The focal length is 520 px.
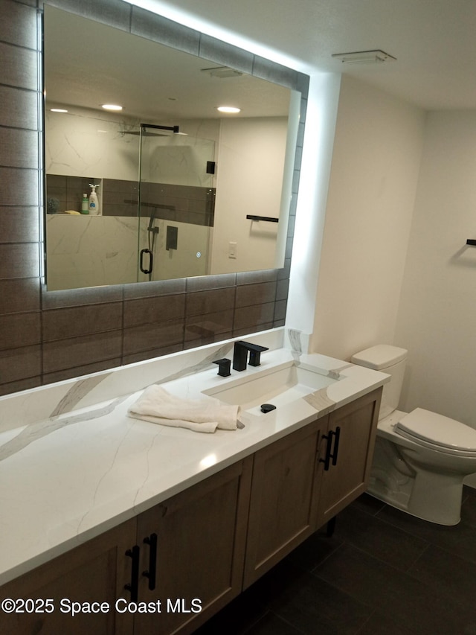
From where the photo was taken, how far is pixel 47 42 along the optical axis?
1526mm

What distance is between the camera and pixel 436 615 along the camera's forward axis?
217 cm

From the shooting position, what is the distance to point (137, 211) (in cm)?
191

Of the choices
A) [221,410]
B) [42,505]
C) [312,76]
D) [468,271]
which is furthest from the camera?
[468,271]

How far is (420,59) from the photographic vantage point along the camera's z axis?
6.66ft

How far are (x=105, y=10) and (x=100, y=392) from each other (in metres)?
1.28

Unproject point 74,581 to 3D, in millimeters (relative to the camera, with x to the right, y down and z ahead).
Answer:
(-401, 649, 1272)

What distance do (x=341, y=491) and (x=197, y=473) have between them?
1.14m

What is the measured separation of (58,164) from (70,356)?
641 mm

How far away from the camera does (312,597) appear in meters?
2.21

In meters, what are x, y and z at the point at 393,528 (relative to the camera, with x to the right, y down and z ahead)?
(0.83, 1.12, 2.75)

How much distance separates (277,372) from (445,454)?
3.22 ft

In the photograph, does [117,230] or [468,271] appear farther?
[468,271]

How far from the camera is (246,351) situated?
2.36m

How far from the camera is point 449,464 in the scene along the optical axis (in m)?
2.67

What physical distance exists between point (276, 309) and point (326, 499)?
3.19 ft

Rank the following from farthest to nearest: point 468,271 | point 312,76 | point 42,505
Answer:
point 468,271, point 312,76, point 42,505

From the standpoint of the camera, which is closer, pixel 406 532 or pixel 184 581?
pixel 184 581

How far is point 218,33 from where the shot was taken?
1.96m

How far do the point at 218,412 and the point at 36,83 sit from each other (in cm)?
119

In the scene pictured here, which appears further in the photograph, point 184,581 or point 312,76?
point 312,76

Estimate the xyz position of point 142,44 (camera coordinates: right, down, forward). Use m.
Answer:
(-0.33, -0.93, 1.77)

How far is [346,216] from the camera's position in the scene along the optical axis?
2.67 m
